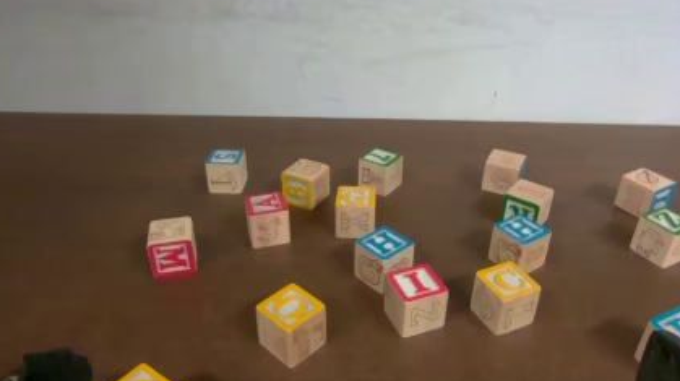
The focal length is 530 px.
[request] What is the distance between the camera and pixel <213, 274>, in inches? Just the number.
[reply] 15.1
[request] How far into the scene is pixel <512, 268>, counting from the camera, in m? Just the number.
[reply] 0.339
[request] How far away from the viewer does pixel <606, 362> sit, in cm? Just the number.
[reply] 31.2
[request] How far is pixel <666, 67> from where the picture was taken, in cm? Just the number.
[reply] 58.4
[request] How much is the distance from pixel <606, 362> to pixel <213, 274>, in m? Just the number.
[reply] 0.264
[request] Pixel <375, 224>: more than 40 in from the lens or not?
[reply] No
